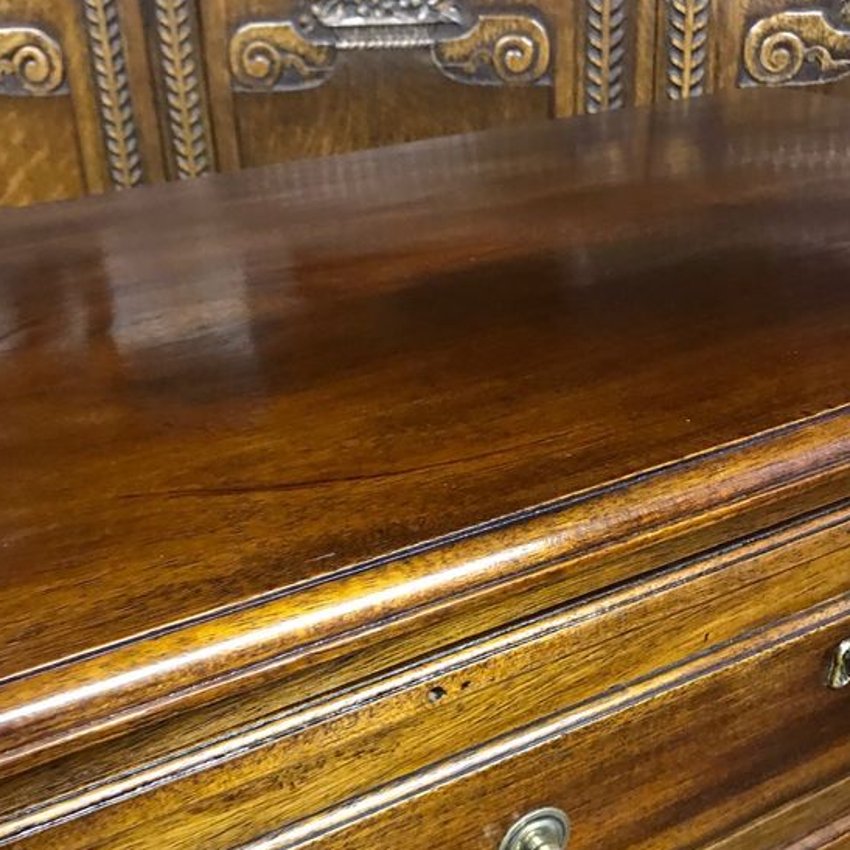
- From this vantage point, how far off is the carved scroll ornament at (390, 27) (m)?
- About 1.4 metres.
